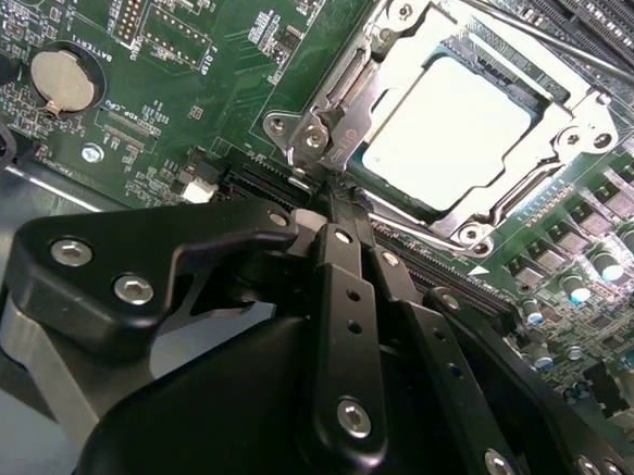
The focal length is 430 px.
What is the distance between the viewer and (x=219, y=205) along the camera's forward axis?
10.2cm

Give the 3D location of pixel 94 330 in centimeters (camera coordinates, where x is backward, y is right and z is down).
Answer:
(-6.5, -3.4, 1.4)

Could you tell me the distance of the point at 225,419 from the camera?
0.203 ft

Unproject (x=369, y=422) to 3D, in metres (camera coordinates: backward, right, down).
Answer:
(-0.064, 0.008, 0.027)

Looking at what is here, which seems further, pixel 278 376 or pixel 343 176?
pixel 343 176

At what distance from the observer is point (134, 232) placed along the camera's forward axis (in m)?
0.081

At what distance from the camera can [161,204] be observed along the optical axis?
0.170m

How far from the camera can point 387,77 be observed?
129mm

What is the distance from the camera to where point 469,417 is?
7.3 centimetres

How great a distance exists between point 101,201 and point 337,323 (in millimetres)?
126

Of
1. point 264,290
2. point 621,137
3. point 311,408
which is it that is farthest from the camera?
point 621,137

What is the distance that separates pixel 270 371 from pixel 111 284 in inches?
1.17

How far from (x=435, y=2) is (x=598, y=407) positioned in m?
0.204

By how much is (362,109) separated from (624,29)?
77 mm

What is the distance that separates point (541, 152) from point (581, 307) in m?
0.086

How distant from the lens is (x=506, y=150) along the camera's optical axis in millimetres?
142

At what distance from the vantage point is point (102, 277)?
69 millimetres

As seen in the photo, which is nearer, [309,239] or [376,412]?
[376,412]

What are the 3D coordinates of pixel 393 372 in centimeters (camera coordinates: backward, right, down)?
(-8.6, 1.5, 2.7)

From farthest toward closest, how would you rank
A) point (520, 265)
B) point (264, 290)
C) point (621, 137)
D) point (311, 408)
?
point (520, 265) → point (621, 137) → point (264, 290) → point (311, 408)

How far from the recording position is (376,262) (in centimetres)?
12.0

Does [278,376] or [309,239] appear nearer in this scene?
[278,376]
